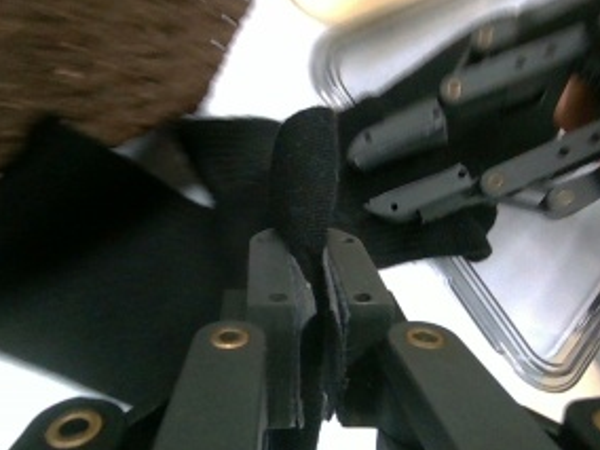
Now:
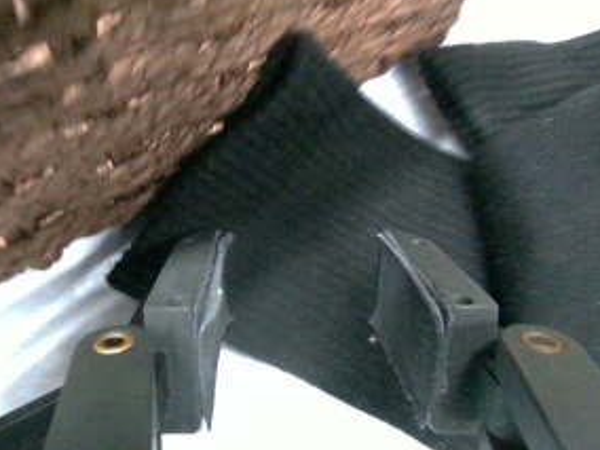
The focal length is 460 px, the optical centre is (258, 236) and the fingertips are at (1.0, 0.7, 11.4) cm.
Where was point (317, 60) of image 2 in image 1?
[70, 132]
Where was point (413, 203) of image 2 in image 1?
[161, 240]
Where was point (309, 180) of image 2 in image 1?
[74, 222]
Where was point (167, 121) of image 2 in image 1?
out of view
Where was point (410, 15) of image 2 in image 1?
[157, 96]
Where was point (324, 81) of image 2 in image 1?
[79, 146]
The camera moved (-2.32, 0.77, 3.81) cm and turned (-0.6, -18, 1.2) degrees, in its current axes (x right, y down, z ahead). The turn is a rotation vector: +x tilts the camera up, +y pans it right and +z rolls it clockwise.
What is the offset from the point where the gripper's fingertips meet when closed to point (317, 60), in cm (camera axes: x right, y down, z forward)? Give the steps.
In image 1: (70, 132)
Lens distortion: small
Corrected for the turn = (70, 132) rotated by (0.6, 18, -1.2) degrees = (222, 137)
Shift in x = 222 − 317 = -95 px
Pixels from centre = 222 − 258 = -36 px
Depth = (focal length × move right − pixels from centre × move ahead) / shift = (460 × (-2.32) − (-36) × 3.81) / (-95) = (-1067.2 − (-137.16)) / (-95) = -930.04 / (-95) = 9.8 cm
Right of the camera = (x − centre x) × depth / focal length = (317 − 258) × 9.8 / 460 = 1.3 cm
Down from the camera = (y − centre y) × depth / focal length = (60 − 236) × 9.8 / 460 = -3.7 cm
Offset = (right, down, depth) − fingertips = (1.3, -3.7, 9.8) − (1.0, 0.7, 11.4) = (0.3, -4.4, -1.6) cm
Between the fingers? no
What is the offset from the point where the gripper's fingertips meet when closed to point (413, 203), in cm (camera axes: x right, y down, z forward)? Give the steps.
In image 1: (161, 240)
Lens distortion: small
Corrected for the turn = (161, 240) rotated by (0.6, 18, -1.2) degrees = (307, 236)
Shift in x = 307 − 413 = -106 px
Pixels from centre = 307 − 258 = 49 px
Depth = (focal length × move right − pixels from centre × move ahead) / shift = (460 × (-2.32) − 49 × 3.81) / (-106) = (-1067.2 − 186.69) / (-106) = -1253.89 / (-106) = 11.8 cm
Right of the camera = (x − centre x) × depth / focal length = (413 − 258) × 11.8 / 460 = 4.0 cm
Down from the camera = (y − centre y) × depth / focal length = (203 − 236) × 11.8 / 460 = -0.8 cm
Offset = (right, down, depth) − fingertips = (4.0, -0.8, 11.8) − (1.0, 0.7, 11.4) = (3.0, -1.5, 0.4) cm
Between the fingers? maybe
